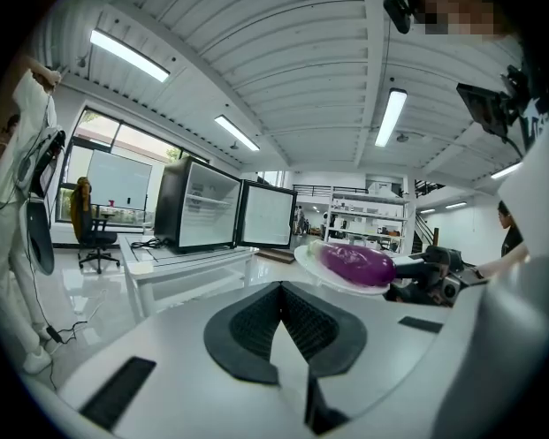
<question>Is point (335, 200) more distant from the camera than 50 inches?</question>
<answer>Yes</answer>
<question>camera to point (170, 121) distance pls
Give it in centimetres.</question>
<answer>224.7 centimetres.</answer>
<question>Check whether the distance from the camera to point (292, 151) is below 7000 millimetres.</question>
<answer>Yes</answer>
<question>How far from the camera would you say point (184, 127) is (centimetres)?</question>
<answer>I'd estimate 256.5 centimetres.</answer>
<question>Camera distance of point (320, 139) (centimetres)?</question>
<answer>Roughly 264.2 centimetres.</answer>
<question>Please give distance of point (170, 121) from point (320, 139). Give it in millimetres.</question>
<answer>Close to 3573 millimetres.</answer>
